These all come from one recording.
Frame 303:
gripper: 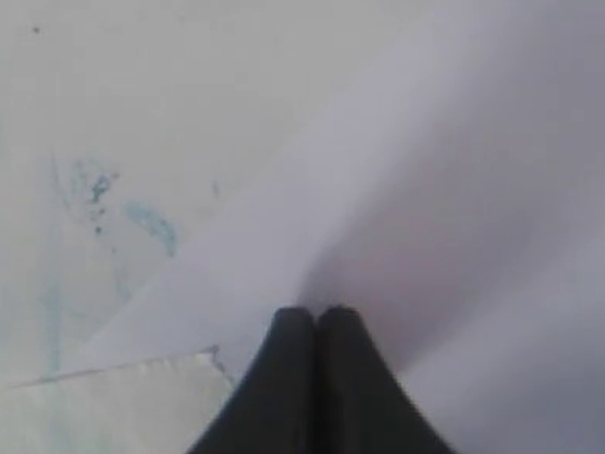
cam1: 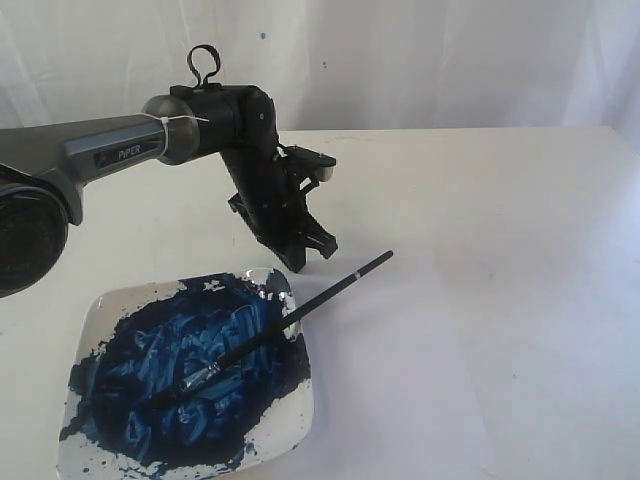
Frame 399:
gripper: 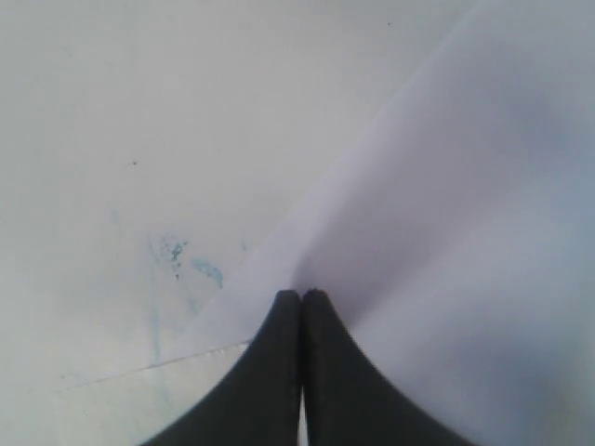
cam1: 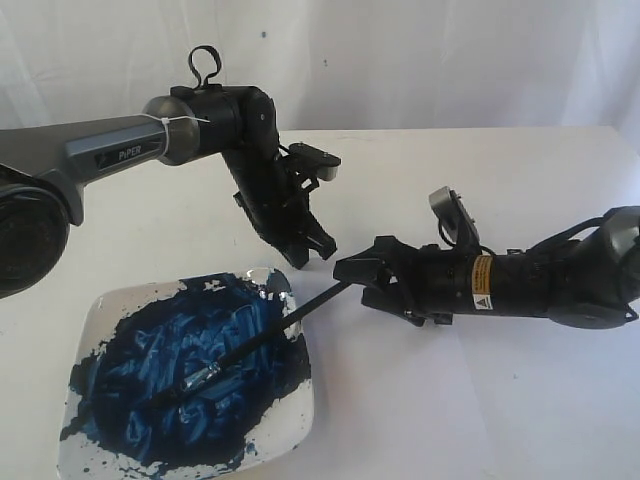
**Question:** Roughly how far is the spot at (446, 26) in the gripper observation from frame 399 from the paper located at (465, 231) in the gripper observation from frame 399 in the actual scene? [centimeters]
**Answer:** 6

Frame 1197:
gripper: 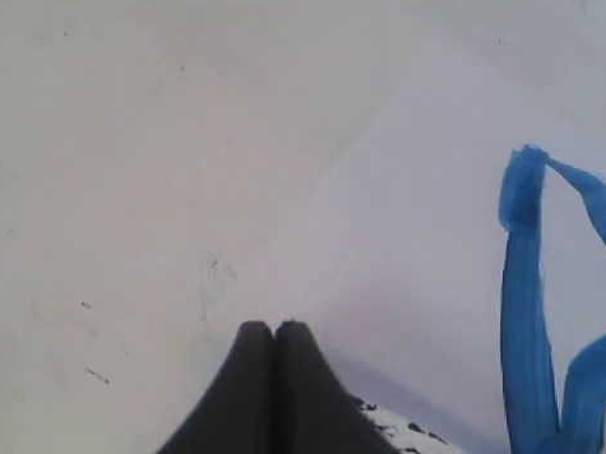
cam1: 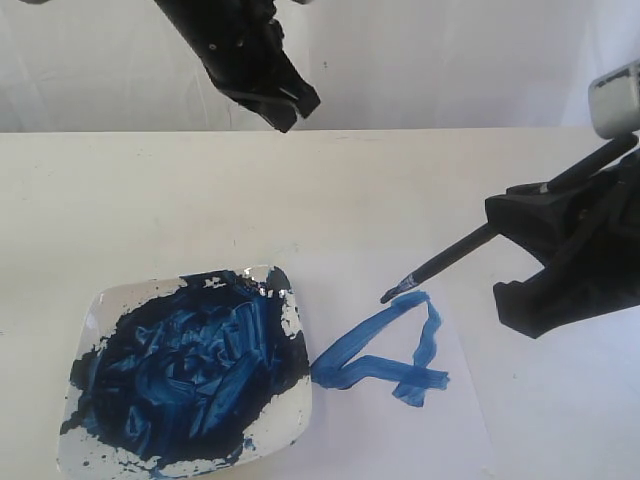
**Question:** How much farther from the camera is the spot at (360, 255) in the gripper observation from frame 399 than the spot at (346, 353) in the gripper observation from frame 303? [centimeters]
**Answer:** 2

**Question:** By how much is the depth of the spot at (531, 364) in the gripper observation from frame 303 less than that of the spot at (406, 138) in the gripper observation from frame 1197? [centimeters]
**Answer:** 23

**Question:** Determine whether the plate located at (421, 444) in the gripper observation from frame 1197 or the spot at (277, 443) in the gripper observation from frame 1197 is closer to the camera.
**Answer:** spot at (277, 443) in the gripper observation from frame 1197

